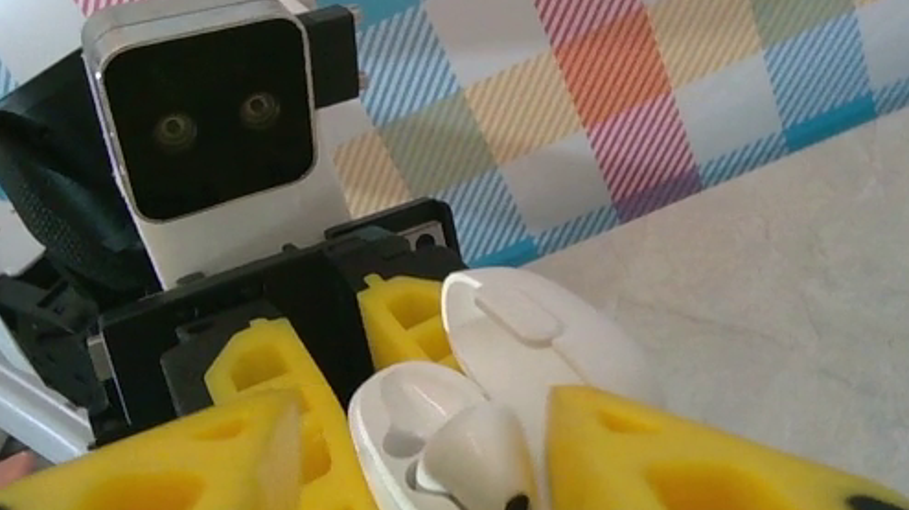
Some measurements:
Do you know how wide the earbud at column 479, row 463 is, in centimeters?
1.5
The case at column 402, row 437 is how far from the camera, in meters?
0.109
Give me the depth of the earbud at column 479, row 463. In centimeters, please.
9.4
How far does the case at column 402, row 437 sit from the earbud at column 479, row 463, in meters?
0.018
